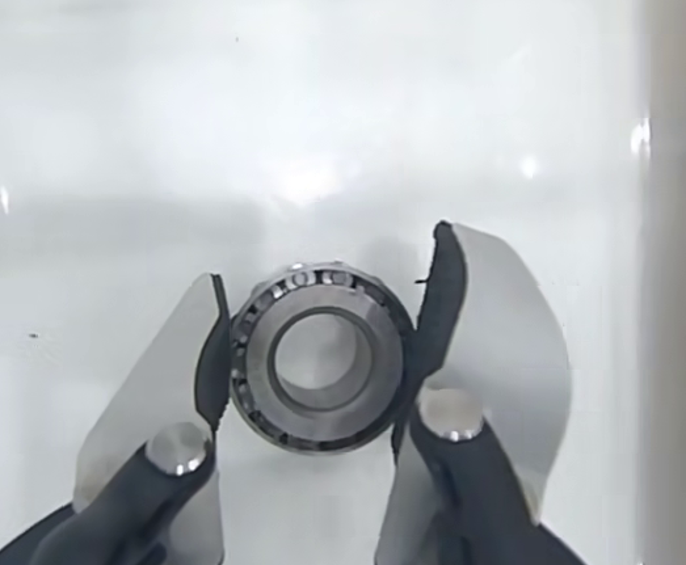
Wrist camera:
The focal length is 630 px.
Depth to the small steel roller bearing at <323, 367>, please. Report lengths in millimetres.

119 millimetres, roughly.

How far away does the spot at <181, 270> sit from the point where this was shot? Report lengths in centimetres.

It's roughly 13.2 centimetres from the lens.

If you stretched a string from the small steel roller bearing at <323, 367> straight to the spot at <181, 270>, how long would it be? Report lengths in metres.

Best guess: 0.038 metres.

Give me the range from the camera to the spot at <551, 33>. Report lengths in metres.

It's 0.136 metres away.

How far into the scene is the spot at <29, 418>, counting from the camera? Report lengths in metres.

0.130 metres or so.

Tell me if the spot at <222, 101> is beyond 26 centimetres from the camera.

no

